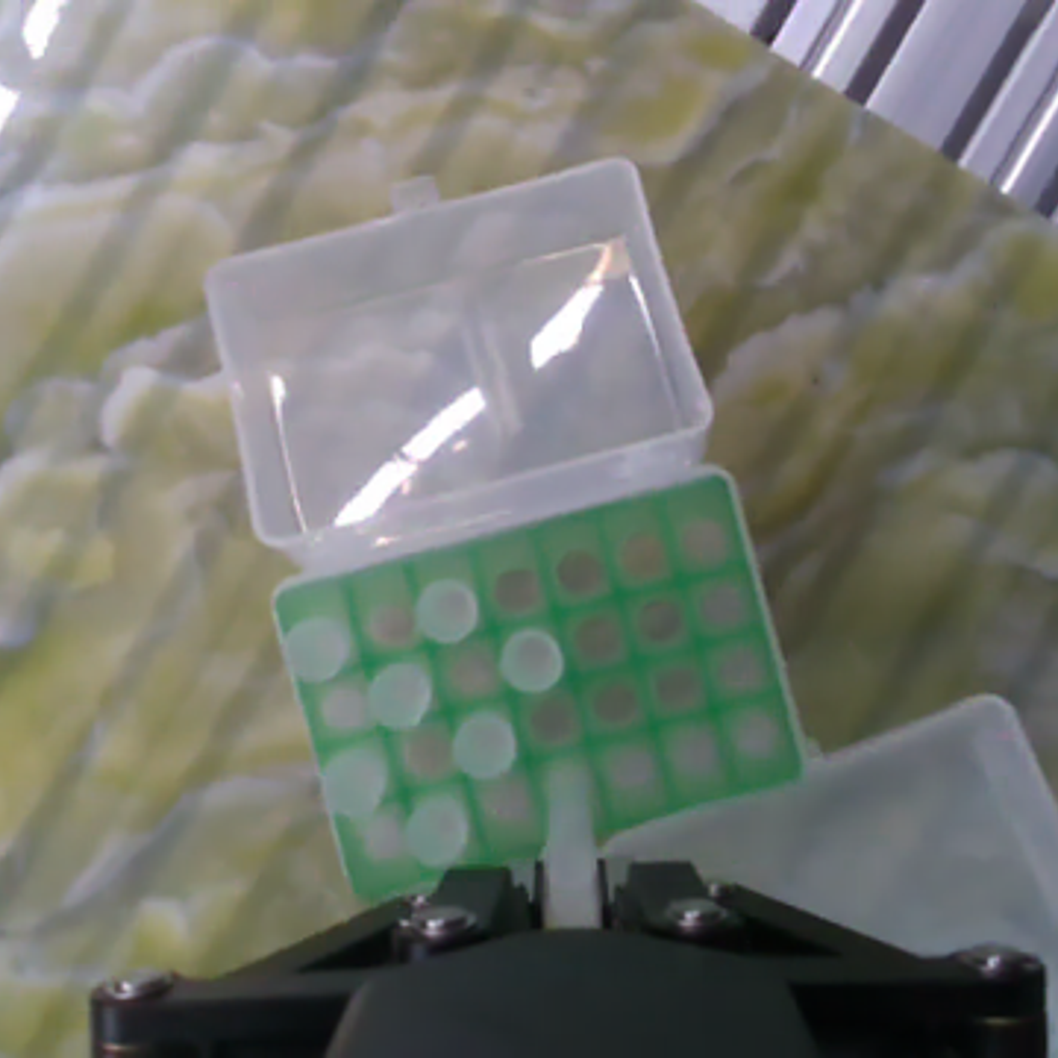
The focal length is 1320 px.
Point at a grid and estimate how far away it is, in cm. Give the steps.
Pixel: (659, 724)
Edges: (316, 746), (767, 623)
Size in pixels = sqrt((767 - 316)^2 + (746 - 623)^2) = 467 px
True size ≈ 11.8 cm
Depth = focal length * true size / size in pixels = 1320 * 11.8 / 467 = 33.4 cm
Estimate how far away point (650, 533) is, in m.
0.338
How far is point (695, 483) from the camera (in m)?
0.340
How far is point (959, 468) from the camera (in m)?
0.477
